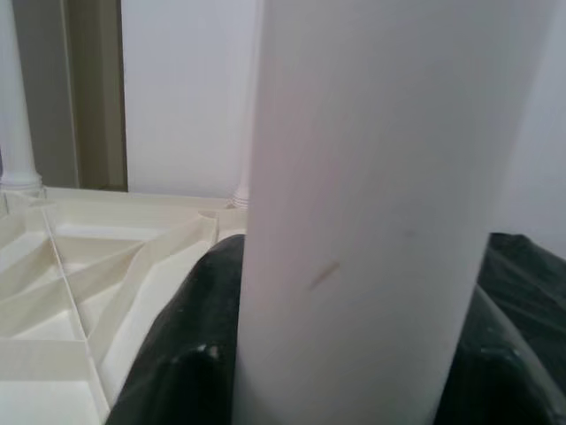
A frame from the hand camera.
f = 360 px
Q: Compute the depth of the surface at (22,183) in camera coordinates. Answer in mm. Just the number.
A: 472
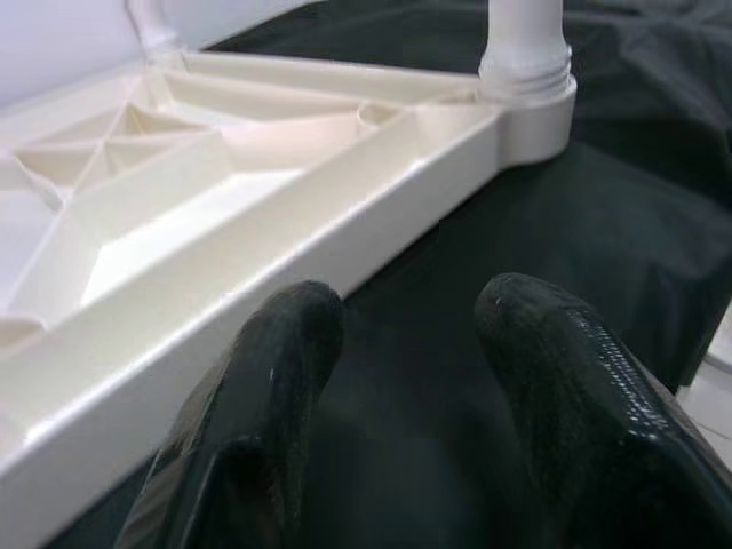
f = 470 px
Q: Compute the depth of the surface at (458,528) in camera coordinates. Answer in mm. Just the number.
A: 112
